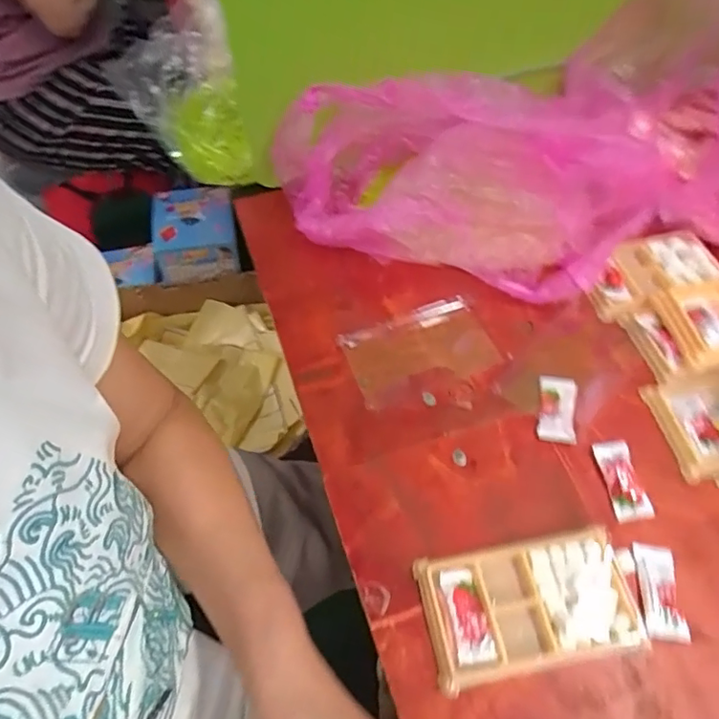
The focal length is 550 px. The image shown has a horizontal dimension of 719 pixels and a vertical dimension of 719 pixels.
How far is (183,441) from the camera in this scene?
1.171 feet

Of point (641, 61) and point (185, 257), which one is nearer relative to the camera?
point (641, 61)

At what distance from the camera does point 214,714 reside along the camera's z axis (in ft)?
1.227

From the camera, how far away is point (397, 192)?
0.522 metres

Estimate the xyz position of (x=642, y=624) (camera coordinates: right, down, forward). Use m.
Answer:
(0.185, 0.174, 0.357)

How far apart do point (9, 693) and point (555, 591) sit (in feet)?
1.022

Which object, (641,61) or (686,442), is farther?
(641,61)

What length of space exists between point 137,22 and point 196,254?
0.715 meters

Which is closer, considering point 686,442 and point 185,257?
point 686,442

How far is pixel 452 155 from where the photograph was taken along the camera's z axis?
1.802ft

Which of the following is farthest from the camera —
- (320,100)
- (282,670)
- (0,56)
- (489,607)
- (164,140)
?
(0,56)

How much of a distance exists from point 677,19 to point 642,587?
2.046ft

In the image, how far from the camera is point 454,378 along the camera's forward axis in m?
0.480

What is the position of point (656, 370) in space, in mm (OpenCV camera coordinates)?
(262, 10, 482)

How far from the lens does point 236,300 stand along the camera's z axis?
43.81 inches

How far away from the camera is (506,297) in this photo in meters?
0.521

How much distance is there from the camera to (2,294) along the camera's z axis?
0.215 meters

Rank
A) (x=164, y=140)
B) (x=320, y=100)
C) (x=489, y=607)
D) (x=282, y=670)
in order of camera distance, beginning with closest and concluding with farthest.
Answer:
1. (x=282, y=670)
2. (x=489, y=607)
3. (x=320, y=100)
4. (x=164, y=140)

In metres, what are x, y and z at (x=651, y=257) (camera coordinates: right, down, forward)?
(0.288, -0.100, 0.537)

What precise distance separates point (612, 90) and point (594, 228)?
0.195m

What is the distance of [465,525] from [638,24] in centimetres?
59.2

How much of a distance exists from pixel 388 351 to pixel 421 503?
0.142 m

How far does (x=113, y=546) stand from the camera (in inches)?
10.07
